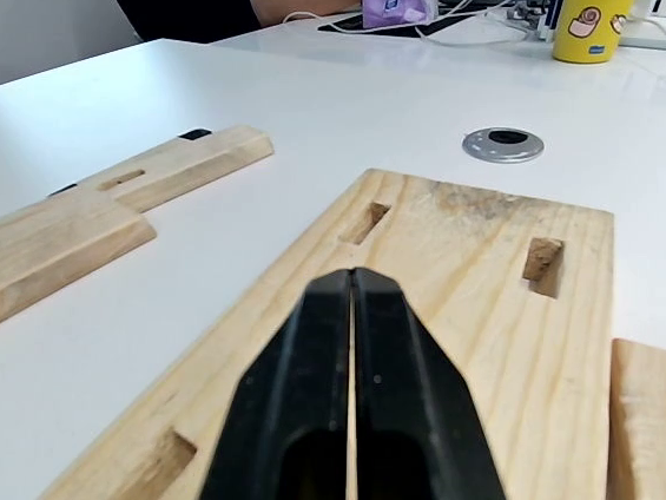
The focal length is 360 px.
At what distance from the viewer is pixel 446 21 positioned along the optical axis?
69.0 cm

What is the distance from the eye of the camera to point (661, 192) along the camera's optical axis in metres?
0.216

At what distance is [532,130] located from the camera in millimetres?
300

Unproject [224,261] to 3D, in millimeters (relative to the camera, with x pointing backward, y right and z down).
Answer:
(-204, -62, 7)

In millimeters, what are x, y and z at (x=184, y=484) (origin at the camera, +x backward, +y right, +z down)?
(-96, -41, 64)

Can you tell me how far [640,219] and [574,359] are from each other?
138 millimetres

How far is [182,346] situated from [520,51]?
55.1 centimetres

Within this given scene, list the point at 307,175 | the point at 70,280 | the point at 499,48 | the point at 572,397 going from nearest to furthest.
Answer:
the point at 572,397 → the point at 70,280 → the point at 307,175 → the point at 499,48

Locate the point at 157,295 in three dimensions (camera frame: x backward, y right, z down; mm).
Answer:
(-188, -92, 24)

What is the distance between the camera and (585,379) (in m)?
0.107

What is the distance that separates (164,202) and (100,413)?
0.158 meters

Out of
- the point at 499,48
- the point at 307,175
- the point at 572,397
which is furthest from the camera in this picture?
the point at 499,48

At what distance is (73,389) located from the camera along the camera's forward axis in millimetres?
149

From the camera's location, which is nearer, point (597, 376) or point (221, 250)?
point (597, 376)

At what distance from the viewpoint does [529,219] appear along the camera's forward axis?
0.557ft

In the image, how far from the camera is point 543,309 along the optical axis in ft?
0.421

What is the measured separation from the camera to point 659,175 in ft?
0.760

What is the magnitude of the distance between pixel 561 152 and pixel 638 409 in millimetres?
219

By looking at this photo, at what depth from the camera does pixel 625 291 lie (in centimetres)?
16.0

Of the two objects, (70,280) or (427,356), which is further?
(70,280)

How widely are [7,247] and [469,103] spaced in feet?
1.254

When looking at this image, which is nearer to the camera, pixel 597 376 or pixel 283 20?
pixel 597 376
